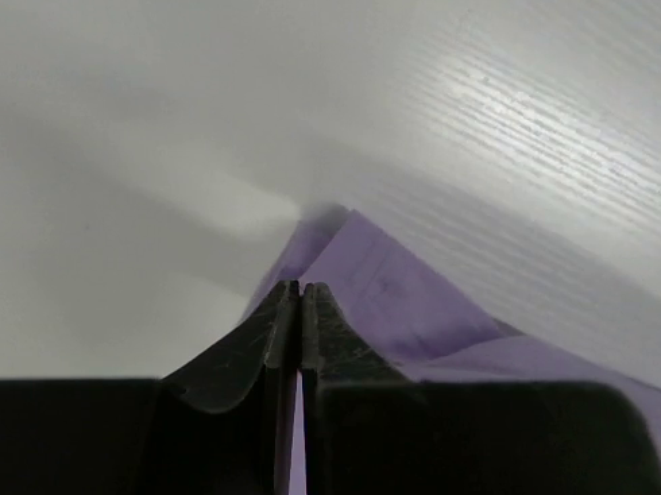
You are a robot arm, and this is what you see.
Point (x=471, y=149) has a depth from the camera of 22 centimetres.
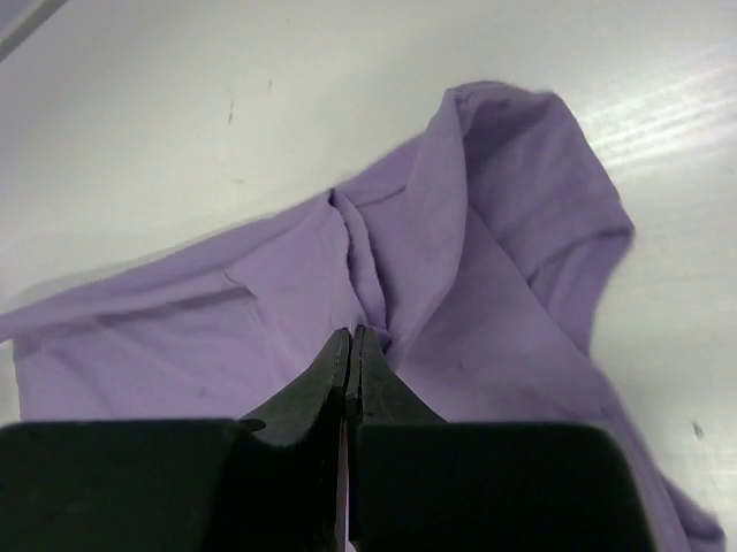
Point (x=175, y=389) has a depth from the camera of 39 centimetres.
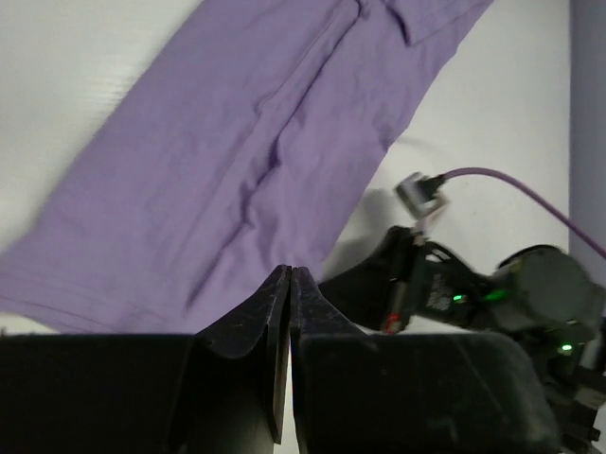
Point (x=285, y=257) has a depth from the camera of 35 centimetres.
